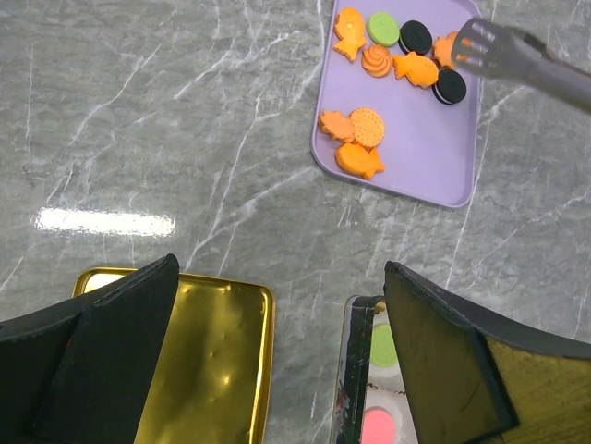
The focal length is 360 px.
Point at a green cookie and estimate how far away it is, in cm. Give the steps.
Location: (382, 27)
Edge pixels: (371, 16), (396, 41)
Apparent size = sqrt((396 - 371)**2 + (41 - 16)**2) = 35 px
Physical size ~ 4.3 cm
Distance = focal length * physical size / apparent size = 360 * 4.3 / 35 = 44.2 cm
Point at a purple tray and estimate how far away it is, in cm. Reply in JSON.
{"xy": [428, 148], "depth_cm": 45.2}
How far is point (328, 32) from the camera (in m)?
0.420
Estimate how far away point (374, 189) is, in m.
0.420
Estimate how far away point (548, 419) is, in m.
0.058
